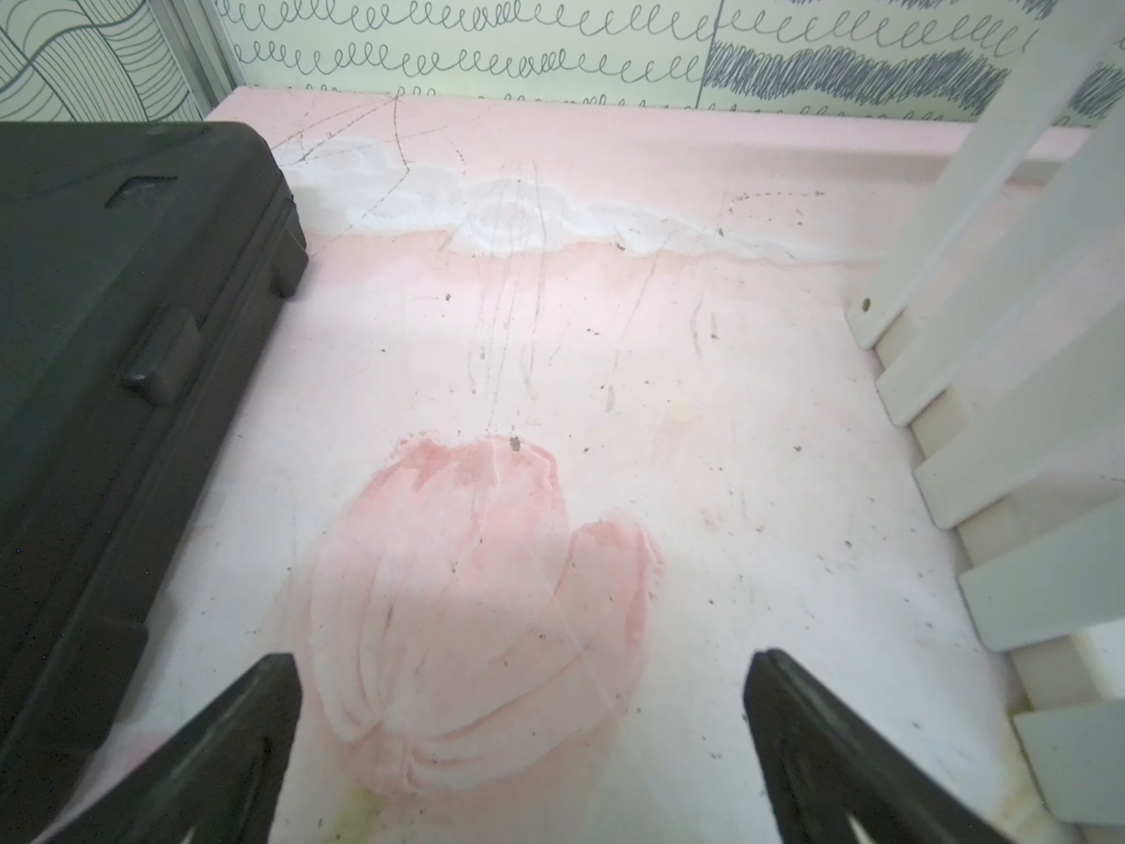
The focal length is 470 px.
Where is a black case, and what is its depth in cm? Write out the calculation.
Location: (79, 265)
Endpoints: (81, 125), (81, 766)
Apparent size = 766 − 125 = 641 px
Physical size ≈ 21.9 cm
Distance from the camera = focal length × physical size / apparent size = 470 × 21.9 / 641 = 16.1 cm
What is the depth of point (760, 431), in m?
0.186
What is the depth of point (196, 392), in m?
0.159
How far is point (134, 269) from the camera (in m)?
0.147
